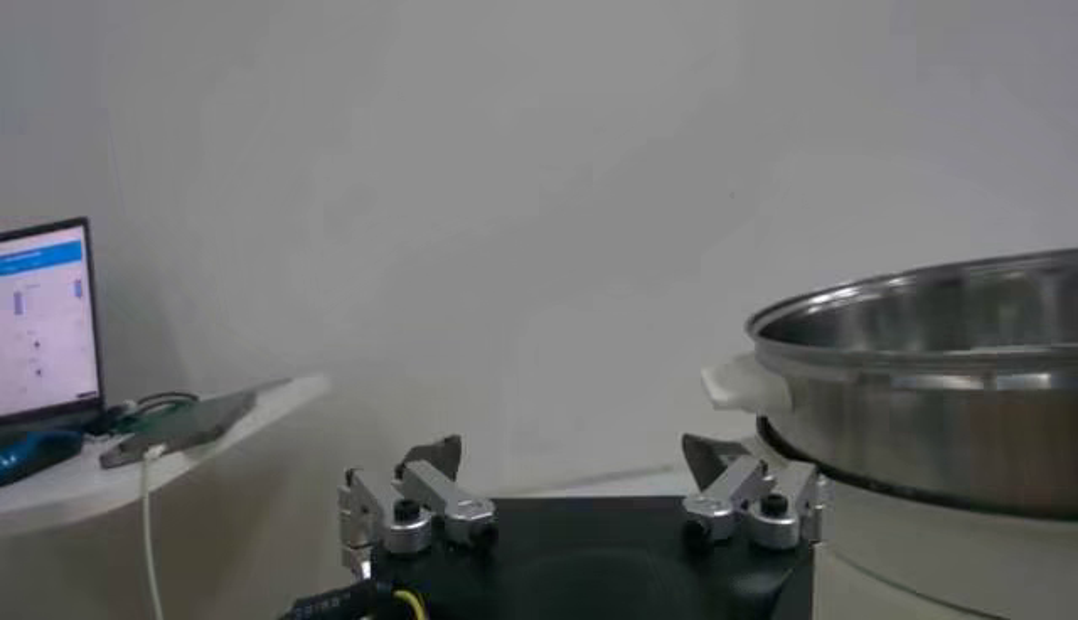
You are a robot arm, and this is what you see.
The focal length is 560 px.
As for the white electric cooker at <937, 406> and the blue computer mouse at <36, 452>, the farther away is the blue computer mouse.
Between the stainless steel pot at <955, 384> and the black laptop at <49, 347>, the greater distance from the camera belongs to the black laptop.
